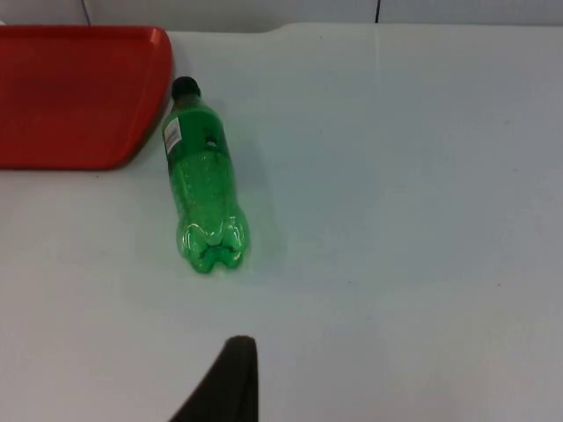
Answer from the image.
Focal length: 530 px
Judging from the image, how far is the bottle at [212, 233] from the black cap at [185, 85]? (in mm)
Around 211 millimetres.
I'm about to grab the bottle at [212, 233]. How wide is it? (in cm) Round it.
Roughly 6 centimetres.
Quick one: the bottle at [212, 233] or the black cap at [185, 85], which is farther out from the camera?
I'd go with the black cap.
